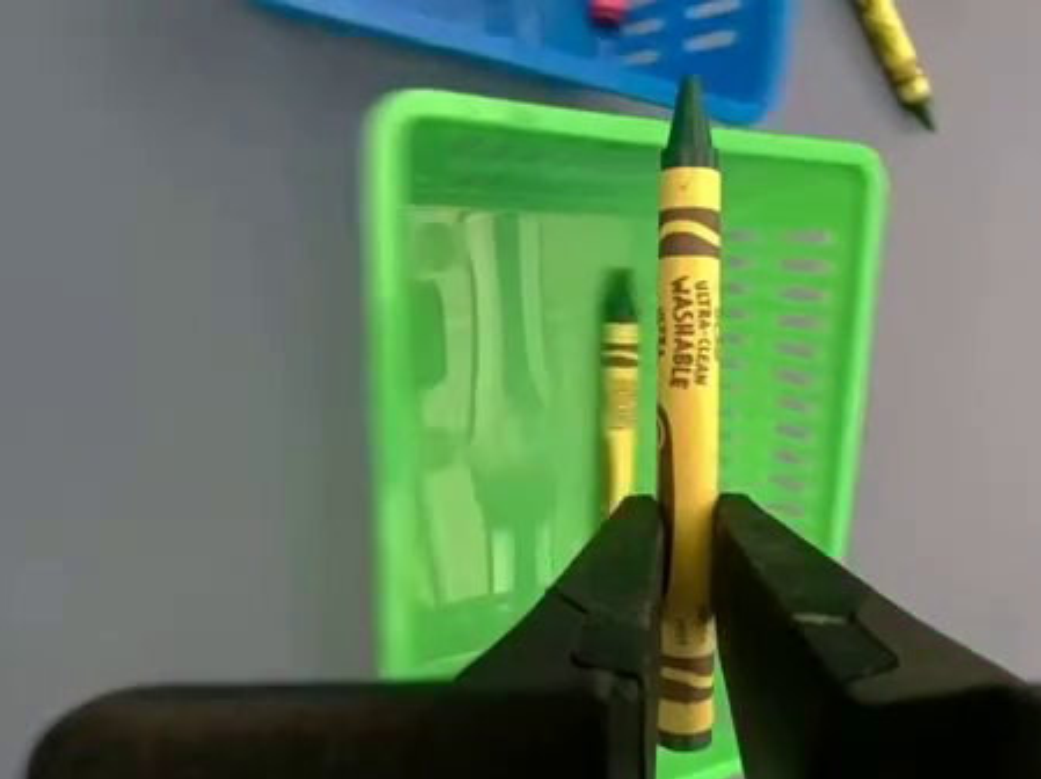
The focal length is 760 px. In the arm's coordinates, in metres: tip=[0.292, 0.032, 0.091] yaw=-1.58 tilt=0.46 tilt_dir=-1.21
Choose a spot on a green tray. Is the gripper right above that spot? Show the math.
Green tray: pixel (782, 304)
Where the gripper would land: (496, 418)
Offset right in the image ≈ 0.072 m
Offset up in the image ≈ 0.029 m
Image right, in the arm's axes = (cos(yaw), sin(yaw)) = (cos(-1.58), sin(-1.58)) = (-0.009, -1.000)
Image up, in the arm's axes = (-sin(yaw), cos(yaw)) = (1.000, -0.009)
Move = offset right * image right + offset up * image up = 0.072 * (-0.009, -1.000) + 0.029 * (1.000, -0.009) = (0.028, -0.072) m
New position = tip + move = (0.292, 0.032) + (0.028, -0.072) = (0.320, -0.040) m
Length of the move = sqrt(0.028^2 + (-0.072)^2) = 0.077 m
Lined up (within 0.02 m)? 0.077 >= 0.02, so no
